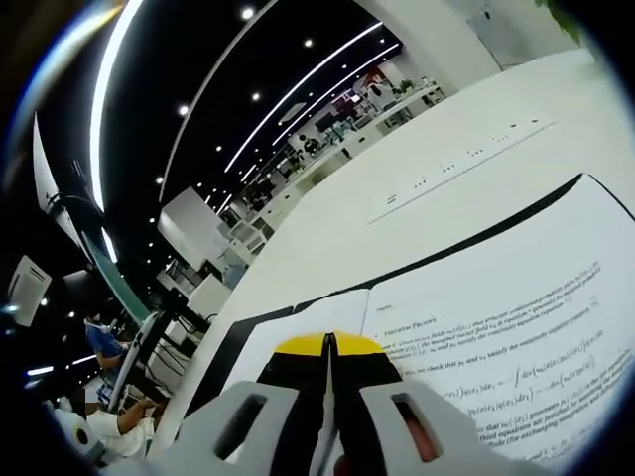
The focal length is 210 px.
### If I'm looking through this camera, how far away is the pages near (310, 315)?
The pages near (310, 315) sits about 19.5 cm away.

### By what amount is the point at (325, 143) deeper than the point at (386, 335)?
Roughly 506.9 cm.

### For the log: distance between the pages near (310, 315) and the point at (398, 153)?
Approximately 40.5 cm.

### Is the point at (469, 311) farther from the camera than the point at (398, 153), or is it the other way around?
The point at (398, 153), it's more distant.

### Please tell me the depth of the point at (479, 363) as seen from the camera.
The depth is 6.3 cm.

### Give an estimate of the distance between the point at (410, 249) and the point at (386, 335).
About 8.3 cm.

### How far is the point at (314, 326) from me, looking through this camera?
It's about 17.8 cm away.

